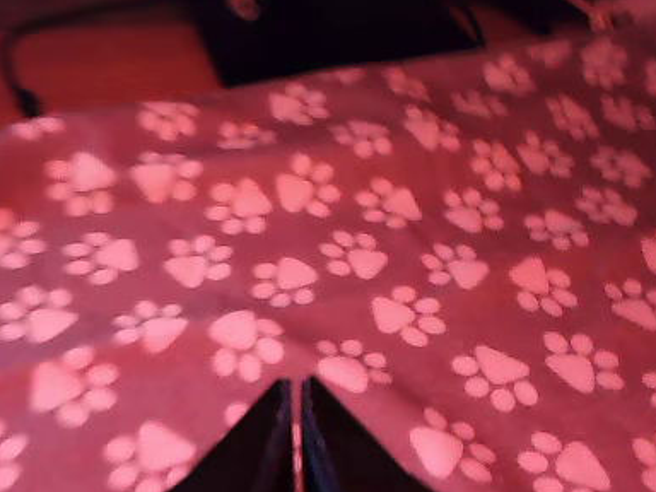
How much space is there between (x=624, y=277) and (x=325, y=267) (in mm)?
146

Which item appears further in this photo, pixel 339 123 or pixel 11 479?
pixel 339 123

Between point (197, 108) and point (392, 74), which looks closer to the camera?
point (197, 108)

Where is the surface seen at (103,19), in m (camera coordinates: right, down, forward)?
(-0.149, -0.151, 0.500)

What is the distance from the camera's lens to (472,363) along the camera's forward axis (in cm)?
33.4

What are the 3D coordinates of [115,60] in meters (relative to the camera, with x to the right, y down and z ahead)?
(-0.132, -0.115, 0.469)

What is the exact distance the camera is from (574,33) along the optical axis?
1.848 feet

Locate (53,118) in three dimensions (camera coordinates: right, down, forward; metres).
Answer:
(-0.135, -0.063, 0.369)

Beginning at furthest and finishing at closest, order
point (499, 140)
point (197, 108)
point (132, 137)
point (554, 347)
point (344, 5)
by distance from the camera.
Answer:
point (344, 5), point (499, 140), point (197, 108), point (132, 137), point (554, 347)

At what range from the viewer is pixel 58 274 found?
0.334 m

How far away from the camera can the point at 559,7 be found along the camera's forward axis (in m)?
0.578

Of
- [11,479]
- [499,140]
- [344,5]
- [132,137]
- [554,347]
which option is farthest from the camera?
[344,5]

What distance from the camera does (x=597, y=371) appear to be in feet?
1.120

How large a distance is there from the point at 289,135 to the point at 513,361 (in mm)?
164

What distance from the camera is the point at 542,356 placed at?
1.126ft

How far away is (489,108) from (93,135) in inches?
9.09

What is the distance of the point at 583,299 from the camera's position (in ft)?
1.220

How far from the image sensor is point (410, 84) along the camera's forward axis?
0.456 metres

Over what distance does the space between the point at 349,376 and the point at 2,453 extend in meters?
0.134

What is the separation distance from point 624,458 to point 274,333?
144 millimetres

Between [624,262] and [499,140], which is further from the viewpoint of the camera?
[499,140]

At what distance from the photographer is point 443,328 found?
346 mm

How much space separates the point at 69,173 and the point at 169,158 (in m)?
0.050
